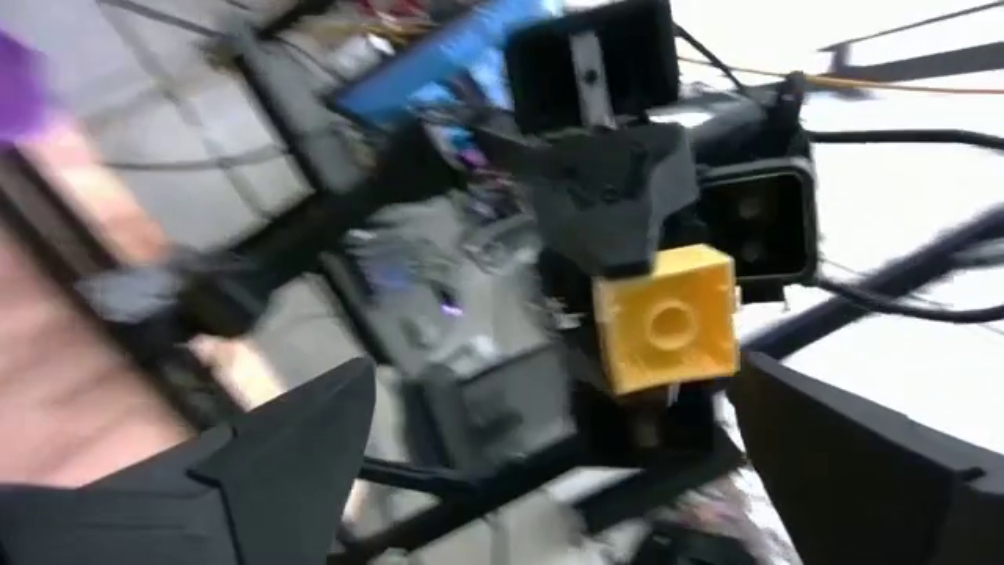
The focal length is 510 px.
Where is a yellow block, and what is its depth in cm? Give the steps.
Position in the image: (667, 320)
Edge pixels: (600, 331), (737, 304)
Size in the image = √((737 - 600)² + (331 - 304)²) = 140 px
True size ≈ 3.3 cm
Depth = focal length · true size / size in the image = 510 · 3.3 / 140 = 12.0 cm
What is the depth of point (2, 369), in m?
0.436
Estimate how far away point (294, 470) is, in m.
0.074
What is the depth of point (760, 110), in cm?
24.9
